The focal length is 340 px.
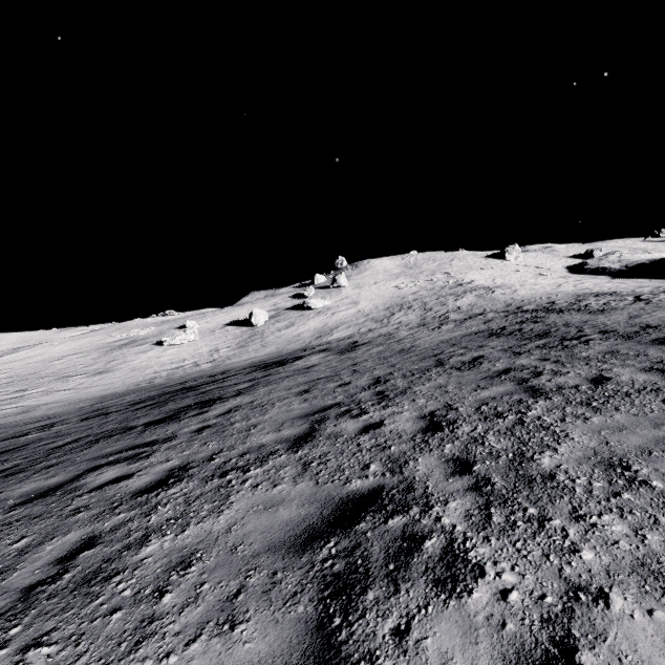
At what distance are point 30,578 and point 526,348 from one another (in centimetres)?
1113

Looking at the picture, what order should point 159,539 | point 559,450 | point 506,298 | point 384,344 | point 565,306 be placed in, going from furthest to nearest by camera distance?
point 506,298 → point 565,306 → point 384,344 → point 559,450 → point 159,539

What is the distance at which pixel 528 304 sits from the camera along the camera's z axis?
24319 mm

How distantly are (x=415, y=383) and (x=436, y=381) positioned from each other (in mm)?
498

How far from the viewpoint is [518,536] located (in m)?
2.55

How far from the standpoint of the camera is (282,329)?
37186 mm

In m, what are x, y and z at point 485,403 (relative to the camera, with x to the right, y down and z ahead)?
(2.62, 1.22, 5.76)

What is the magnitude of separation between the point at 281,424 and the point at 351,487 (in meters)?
3.28

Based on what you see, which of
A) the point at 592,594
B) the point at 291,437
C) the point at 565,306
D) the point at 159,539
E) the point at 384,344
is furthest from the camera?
the point at 565,306

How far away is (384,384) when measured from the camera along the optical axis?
28.7ft

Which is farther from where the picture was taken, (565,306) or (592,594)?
(565,306)

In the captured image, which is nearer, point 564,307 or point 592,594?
point 592,594

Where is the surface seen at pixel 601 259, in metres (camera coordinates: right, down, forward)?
(42.77, -11.54, 53.40)

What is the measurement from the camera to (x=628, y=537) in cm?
236

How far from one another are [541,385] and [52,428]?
48.6ft

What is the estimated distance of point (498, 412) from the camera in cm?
520

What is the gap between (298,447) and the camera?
528cm

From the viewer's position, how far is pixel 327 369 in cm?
1337

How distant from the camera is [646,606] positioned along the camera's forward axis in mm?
1862

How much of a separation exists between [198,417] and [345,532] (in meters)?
6.94

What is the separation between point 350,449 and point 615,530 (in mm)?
2979

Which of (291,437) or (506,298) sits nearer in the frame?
(291,437)

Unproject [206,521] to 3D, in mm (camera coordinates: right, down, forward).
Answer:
(-1344, 2015, 3564)
